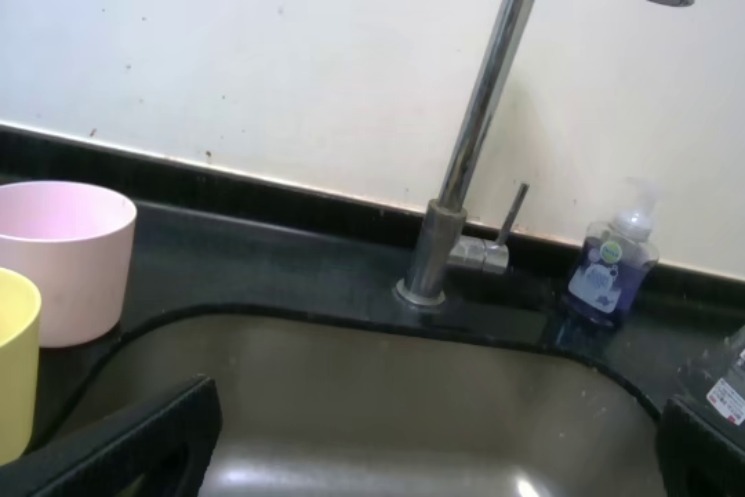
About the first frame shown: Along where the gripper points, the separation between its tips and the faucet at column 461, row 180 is 0.295 m.
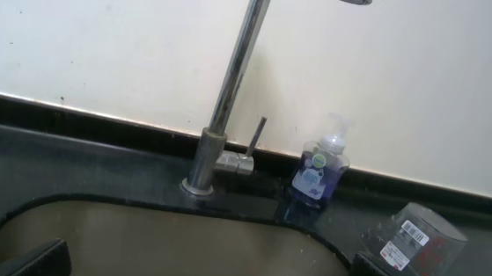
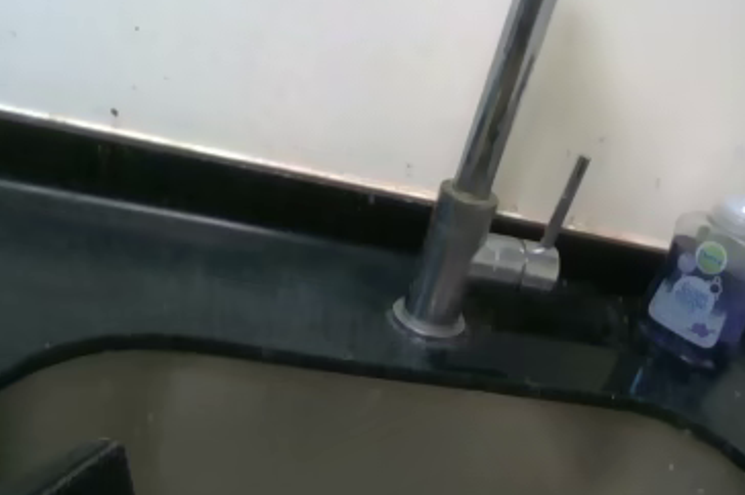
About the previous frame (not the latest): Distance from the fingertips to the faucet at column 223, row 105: 0.299 m.
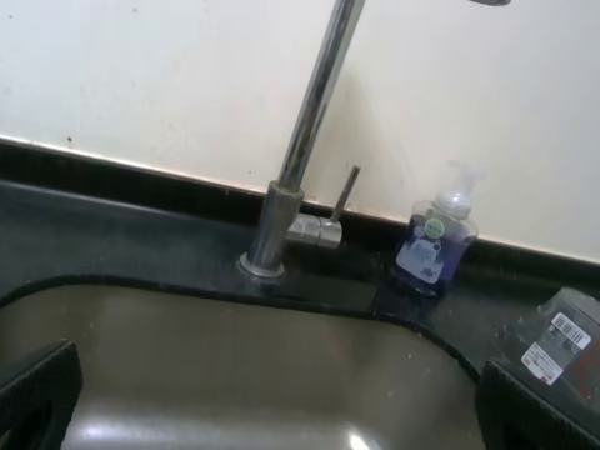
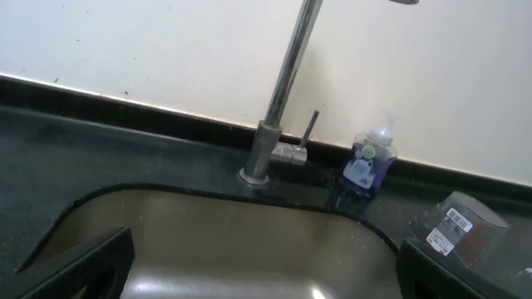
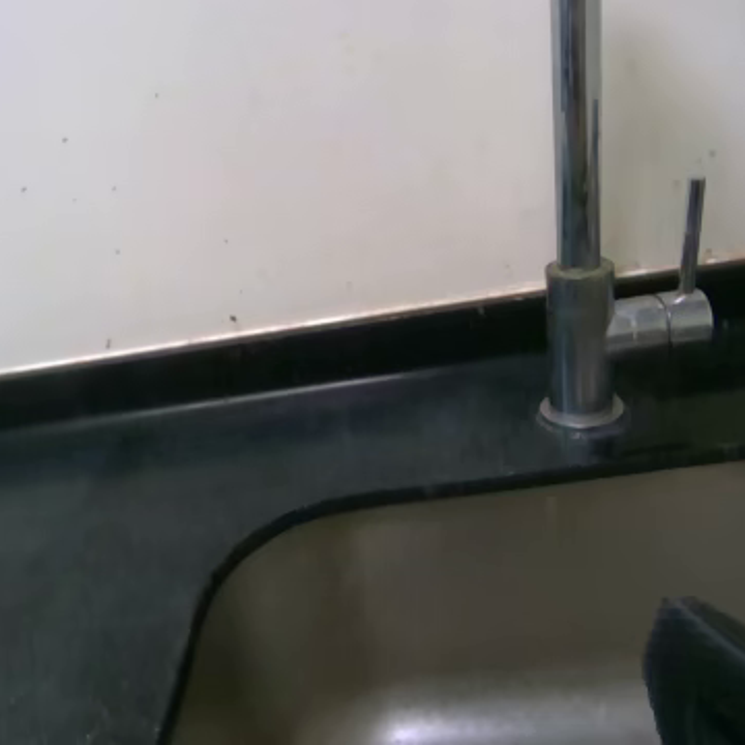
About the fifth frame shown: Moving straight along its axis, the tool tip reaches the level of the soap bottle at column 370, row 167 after 0.338 m.
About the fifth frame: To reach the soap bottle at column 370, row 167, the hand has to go right.
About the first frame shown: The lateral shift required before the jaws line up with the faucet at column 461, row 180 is 0.014 m right.
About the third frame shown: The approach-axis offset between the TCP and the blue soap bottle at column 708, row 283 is 0.341 m.
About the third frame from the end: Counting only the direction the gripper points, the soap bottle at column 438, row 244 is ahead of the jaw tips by 0.340 m.
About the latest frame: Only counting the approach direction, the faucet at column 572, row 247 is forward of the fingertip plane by 0.282 m.
